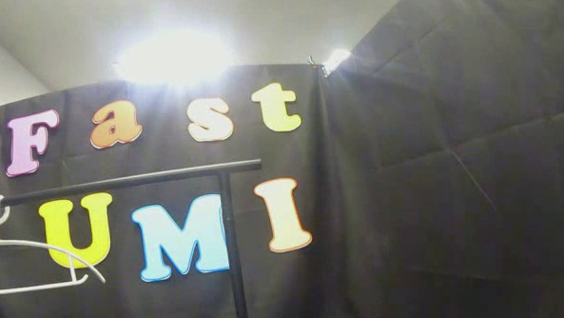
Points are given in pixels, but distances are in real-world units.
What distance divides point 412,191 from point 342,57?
0.770m

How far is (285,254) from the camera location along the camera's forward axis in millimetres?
1027

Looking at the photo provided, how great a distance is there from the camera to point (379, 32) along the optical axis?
40.76 inches

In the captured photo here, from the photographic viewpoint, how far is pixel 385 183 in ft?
3.038

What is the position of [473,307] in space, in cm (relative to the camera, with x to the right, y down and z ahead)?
(45.7, 34.4, 51.4)

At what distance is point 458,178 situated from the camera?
2.179 ft

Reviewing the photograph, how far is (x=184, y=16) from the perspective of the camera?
7.925 feet

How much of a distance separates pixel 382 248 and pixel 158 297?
30.23 inches

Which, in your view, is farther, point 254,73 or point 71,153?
point 254,73

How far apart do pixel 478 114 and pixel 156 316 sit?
1179mm

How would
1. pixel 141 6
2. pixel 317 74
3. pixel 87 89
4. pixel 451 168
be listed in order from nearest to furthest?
pixel 451 168 → pixel 87 89 → pixel 317 74 → pixel 141 6

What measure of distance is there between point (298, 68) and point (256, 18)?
1604 millimetres

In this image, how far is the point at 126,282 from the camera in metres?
0.856

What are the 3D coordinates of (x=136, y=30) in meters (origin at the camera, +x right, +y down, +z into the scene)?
(-1.280, -1.444, 2.402)

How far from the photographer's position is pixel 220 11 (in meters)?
2.464

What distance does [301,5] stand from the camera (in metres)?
2.549

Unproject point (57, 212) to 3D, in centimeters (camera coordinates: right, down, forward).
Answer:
(-85.6, 19.8, 91.4)

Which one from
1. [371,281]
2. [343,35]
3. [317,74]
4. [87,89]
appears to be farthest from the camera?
[343,35]

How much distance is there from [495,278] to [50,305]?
4.461 ft

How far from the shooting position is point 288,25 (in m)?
2.813

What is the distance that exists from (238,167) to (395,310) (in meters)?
0.707

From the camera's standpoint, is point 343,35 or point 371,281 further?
point 343,35

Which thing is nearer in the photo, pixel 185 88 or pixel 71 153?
pixel 71 153
